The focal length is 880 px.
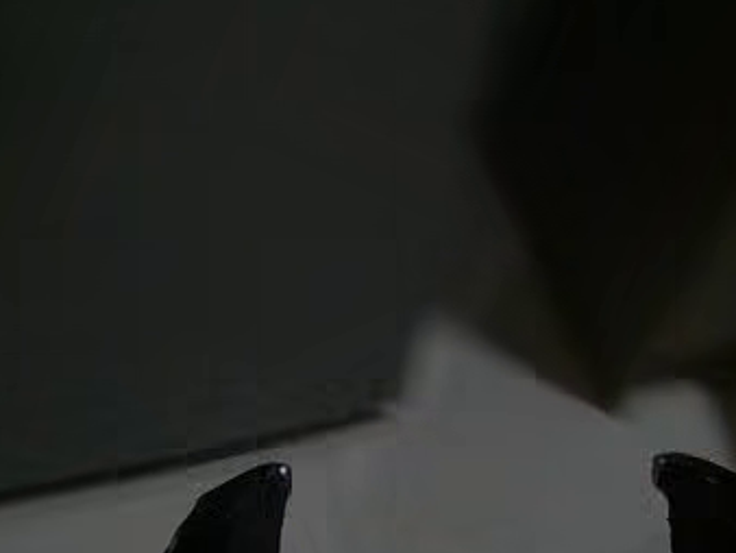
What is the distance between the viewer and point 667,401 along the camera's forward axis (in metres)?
0.945

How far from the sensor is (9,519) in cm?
82.2

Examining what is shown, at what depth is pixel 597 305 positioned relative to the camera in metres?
0.904

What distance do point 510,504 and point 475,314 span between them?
0.233m

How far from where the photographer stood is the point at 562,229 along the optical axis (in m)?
0.953

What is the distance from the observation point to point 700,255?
776 mm

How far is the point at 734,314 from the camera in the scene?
0.837m

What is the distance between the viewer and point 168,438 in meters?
0.797

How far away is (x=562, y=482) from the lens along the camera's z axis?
0.862 meters

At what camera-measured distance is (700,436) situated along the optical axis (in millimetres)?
918

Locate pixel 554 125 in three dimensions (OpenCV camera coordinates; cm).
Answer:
(19.8, -15.9, 94.1)

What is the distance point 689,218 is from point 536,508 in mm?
309

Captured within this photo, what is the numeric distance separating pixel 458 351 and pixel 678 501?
855 mm

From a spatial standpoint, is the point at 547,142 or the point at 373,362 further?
the point at 547,142

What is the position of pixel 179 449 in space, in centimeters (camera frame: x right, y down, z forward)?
(-17.4, 16.1, 81.6)

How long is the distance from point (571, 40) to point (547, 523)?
477 millimetres

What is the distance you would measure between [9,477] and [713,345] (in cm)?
68.2

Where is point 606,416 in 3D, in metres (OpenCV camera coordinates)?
(0.252, 0.149, 0.919)

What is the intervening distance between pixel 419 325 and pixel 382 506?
19.0cm
